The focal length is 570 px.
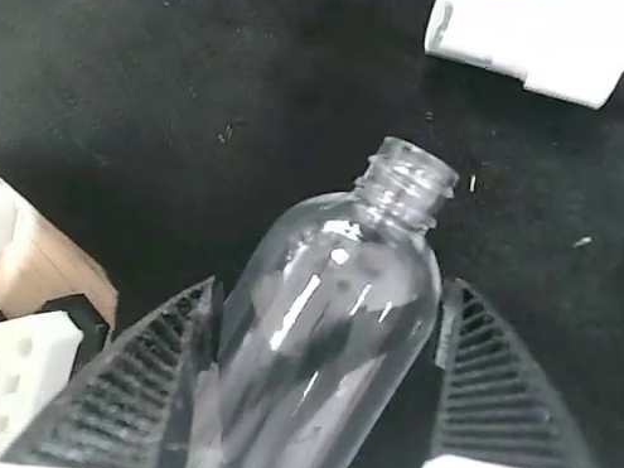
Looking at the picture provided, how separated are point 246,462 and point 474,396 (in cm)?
6.1

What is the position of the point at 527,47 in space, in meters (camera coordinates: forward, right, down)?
(0.133, 0.049, -0.043)

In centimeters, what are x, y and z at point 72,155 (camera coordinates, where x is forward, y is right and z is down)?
(16.8, -7.2, -2.4)

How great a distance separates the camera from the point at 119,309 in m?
0.17

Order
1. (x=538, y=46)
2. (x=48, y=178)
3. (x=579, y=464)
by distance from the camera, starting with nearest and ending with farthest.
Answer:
(x=579, y=464) < (x=538, y=46) < (x=48, y=178)

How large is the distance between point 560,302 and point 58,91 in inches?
6.00

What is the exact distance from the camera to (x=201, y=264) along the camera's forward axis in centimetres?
16.2

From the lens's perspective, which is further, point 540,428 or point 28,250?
point 28,250

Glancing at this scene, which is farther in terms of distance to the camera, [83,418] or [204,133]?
[204,133]

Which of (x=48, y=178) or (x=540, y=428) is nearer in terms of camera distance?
(x=540, y=428)

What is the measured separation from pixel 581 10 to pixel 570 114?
2.6 cm

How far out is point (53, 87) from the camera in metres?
0.17

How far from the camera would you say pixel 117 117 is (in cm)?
16.5

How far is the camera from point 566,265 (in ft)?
0.48

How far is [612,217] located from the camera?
14.4 centimetres

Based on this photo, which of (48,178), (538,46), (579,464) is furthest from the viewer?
(48,178)

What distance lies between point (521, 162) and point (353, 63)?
50 millimetres

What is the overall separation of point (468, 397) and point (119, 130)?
0.12 metres

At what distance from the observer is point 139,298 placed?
16.6 centimetres

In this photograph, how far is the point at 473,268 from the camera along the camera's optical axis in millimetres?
150

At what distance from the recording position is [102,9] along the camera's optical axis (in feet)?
0.55

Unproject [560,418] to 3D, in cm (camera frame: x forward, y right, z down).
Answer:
(9.4, 3.9, 2.9)

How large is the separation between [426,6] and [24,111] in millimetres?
123
